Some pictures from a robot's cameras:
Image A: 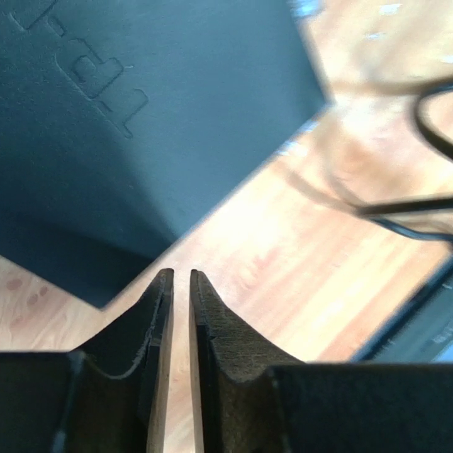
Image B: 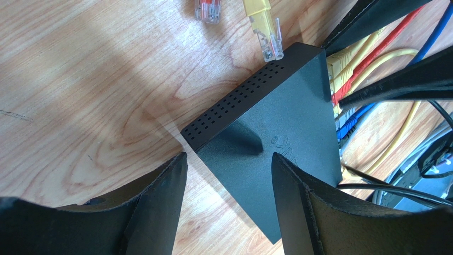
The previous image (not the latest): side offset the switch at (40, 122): 0.031 m to the left
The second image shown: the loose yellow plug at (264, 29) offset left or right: 0.016 m to the right
